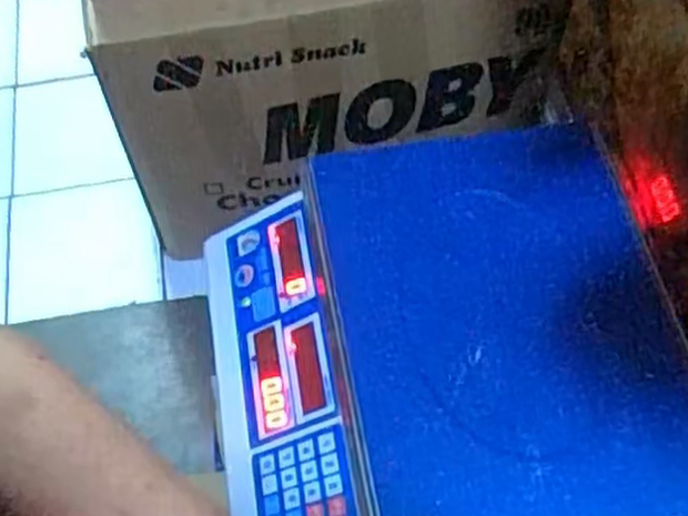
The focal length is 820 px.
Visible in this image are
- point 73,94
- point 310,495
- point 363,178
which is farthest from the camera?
point 73,94

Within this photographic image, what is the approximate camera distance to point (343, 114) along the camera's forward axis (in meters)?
0.848

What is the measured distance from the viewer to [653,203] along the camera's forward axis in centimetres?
65.7

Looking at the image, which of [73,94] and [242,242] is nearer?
[242,242]

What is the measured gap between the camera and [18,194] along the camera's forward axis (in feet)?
3.624

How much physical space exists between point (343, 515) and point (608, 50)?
0.437 m

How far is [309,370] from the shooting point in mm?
758

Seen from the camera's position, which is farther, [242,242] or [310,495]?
[242,242]

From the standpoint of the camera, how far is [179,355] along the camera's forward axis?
3.255 ft

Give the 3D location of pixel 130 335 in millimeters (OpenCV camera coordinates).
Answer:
(-269, 97, 1003)

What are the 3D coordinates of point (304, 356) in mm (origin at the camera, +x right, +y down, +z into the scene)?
(-39, 93, 766)

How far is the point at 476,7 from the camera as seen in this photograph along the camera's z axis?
0.783 m

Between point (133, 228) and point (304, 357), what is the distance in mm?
458

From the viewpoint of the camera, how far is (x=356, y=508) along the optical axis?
0.509 meters

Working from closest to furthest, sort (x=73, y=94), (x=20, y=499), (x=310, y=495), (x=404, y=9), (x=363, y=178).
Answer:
(x=20, y=499) → (x=310, y=495) → (x=363, y=178) → (x=404, y=9) → (x=73, y=94)

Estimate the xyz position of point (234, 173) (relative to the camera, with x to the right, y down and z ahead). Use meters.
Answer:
(-0.123, -0.093, 0.898)

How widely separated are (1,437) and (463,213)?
363mm

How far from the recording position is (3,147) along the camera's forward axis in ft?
3.722

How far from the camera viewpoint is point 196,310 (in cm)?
99.0

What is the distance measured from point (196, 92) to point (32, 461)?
0.526 meters

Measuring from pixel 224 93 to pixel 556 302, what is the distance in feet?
1.319

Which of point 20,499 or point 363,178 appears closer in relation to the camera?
point 20,499

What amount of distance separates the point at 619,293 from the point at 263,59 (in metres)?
0.392
